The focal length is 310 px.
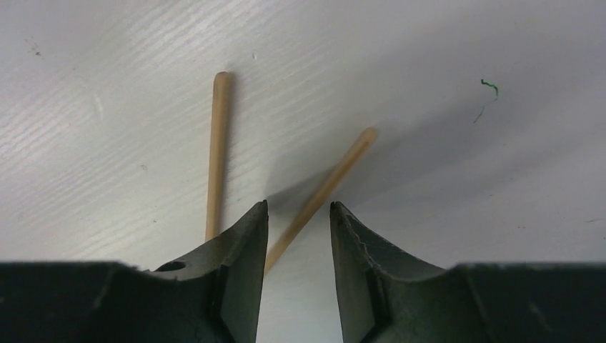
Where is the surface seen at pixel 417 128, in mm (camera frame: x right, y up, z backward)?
(50, 19, -132)

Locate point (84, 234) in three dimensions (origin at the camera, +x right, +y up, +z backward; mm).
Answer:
(-119, -34, -168)

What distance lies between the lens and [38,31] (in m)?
0.126

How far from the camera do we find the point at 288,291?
17.4cm

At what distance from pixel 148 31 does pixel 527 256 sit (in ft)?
0.668

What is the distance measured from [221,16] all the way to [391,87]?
0.073 m

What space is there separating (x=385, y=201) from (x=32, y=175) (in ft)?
0.580

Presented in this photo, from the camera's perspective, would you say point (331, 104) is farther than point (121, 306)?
Yes

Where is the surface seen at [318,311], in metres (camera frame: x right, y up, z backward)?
(0.010, -0.081, -0.178)

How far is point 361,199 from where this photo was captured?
14.7 centimetres

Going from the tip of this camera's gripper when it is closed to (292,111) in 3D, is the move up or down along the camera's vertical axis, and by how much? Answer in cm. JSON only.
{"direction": "up", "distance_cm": 4.3}

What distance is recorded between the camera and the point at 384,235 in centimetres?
15.5

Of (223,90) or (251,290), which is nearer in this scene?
(251,290)

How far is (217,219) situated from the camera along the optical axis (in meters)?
0.157

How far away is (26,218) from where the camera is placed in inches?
6.56

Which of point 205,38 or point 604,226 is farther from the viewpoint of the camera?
point 604,226

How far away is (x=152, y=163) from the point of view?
0.483 ft

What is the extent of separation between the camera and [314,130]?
0.444 ft

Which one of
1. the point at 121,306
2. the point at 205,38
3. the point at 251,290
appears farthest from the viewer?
the point at 205,38

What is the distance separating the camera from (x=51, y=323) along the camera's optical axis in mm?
31

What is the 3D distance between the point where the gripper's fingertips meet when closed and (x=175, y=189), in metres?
0.061

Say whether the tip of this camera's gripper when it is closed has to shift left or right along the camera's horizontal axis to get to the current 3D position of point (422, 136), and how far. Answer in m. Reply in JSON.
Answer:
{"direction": "right", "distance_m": 0.054}

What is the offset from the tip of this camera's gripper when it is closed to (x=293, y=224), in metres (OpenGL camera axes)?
(-0.002, -0.009, -0.005)

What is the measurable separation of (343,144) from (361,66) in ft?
0.110

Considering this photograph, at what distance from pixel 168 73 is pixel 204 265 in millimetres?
91

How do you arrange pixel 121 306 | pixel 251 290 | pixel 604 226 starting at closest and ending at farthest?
pixel 121 306, pixel 251 290, pixel 604 226

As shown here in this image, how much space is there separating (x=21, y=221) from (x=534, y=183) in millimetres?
261
